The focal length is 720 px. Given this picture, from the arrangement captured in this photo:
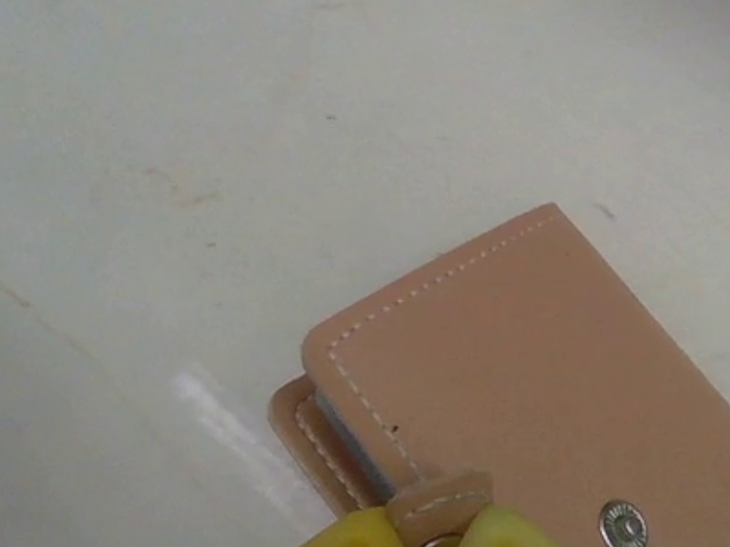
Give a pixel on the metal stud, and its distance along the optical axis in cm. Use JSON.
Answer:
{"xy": [626, 529], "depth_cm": 10.6}

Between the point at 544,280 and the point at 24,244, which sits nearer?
the point at 544,280

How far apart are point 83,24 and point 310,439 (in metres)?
0.142

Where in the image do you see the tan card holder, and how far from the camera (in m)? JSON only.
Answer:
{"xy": [573, 392], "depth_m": 0.116}

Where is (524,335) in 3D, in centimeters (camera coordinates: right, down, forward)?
(2.7, 1.0, 11.9)

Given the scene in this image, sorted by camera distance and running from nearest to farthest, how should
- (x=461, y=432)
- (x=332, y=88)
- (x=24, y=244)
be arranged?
(x=461, y=432), (x=332, y=88), (x=24, y=244)

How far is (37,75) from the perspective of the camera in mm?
204

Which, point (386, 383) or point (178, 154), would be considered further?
point (178, 154)

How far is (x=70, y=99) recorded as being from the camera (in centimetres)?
20.0

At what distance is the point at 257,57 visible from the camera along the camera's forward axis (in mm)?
185

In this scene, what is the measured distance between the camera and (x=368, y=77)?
17.6 cm

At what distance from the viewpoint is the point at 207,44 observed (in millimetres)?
189

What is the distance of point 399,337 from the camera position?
110 millimetres

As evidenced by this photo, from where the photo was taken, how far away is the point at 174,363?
18.4 cm

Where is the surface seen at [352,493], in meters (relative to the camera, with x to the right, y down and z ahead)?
(-0.002, 0.035, 0.112)

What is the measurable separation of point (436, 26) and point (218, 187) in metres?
0.066

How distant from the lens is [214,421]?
0.587 feet

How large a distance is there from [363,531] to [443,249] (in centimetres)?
9.2

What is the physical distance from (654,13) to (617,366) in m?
0.085
